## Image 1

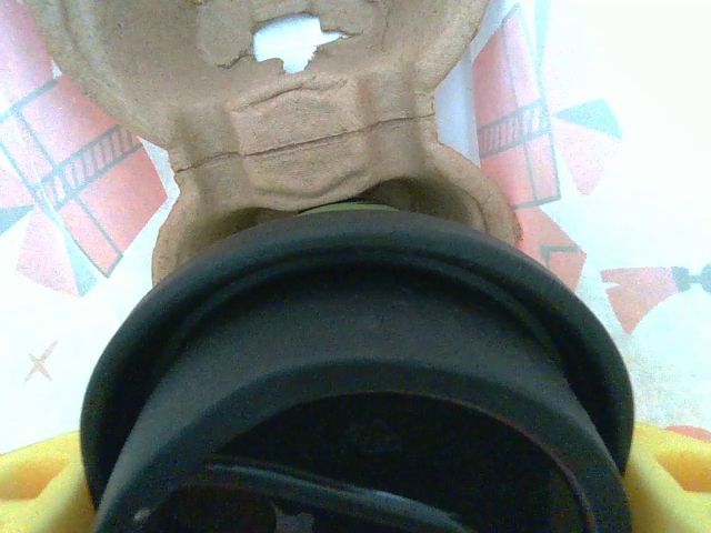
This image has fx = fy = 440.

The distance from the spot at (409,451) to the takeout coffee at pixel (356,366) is 2.4cm.
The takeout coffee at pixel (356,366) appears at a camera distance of 4.9cm.
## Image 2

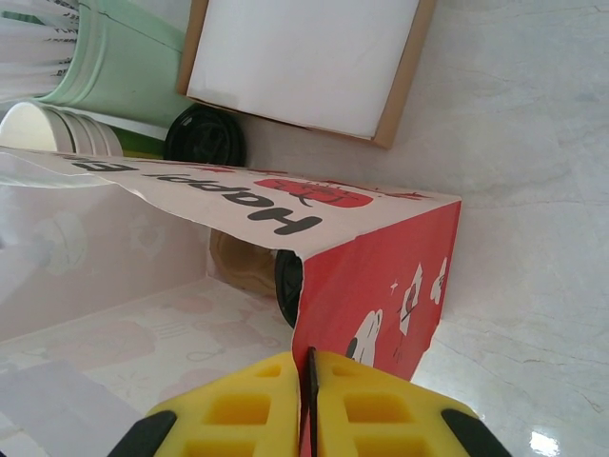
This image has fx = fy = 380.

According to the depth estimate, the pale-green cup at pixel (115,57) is 29.7cm from the camera.
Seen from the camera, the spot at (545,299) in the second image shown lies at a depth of 28.9cm.
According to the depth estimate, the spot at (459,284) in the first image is 6.4cm from the camera.
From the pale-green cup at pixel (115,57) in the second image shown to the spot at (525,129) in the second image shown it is 32.8cm.
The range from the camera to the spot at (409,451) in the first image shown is 6.5cm.
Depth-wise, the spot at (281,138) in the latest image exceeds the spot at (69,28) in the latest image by 11.3cm.
